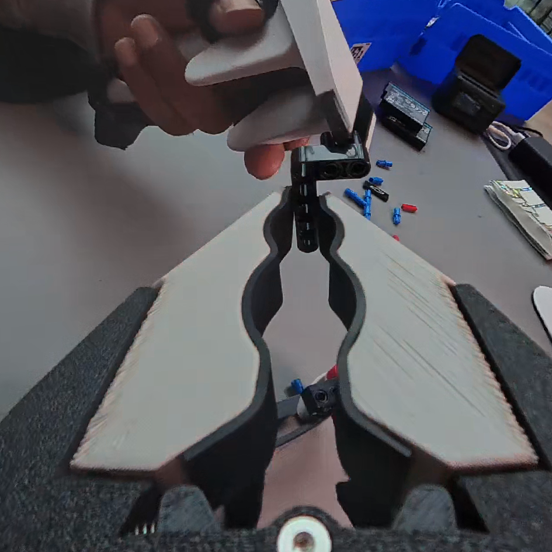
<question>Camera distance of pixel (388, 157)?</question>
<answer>about 17.1 in</answer>
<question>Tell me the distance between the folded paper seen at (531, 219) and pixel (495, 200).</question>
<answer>about 1.7 in</answer>
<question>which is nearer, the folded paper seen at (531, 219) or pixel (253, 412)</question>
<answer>pixel (253, 412)</answer>
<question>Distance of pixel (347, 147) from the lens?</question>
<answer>about 5.5 in</answer>
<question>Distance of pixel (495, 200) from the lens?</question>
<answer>about 18.8 in</answer>
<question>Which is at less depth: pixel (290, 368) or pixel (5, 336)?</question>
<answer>pixel (5, 336)</answer>
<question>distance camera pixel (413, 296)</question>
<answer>about 3.6 in</answer>
